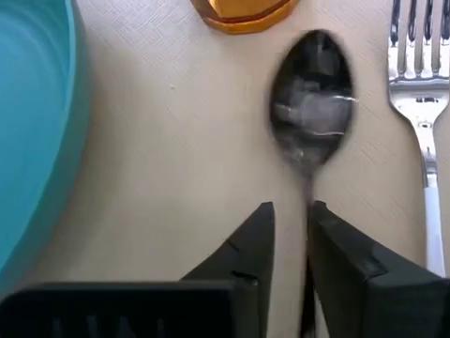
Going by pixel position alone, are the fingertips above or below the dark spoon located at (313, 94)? The fingertips appear below the dark spoon located at (313, 94) in the image.
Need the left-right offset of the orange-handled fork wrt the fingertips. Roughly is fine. 5 centimetres right.
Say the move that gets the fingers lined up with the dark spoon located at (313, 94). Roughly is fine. 1 centimetre right, then 4 centimetres up.
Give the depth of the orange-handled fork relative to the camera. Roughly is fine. 13 centimetres.
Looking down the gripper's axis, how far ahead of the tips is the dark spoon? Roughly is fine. 3 centimetres.
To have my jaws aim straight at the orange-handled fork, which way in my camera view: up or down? Up.
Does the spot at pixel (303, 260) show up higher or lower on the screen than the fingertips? In the image, the spot at pixel (303, 260) appears lower than the fingertips.
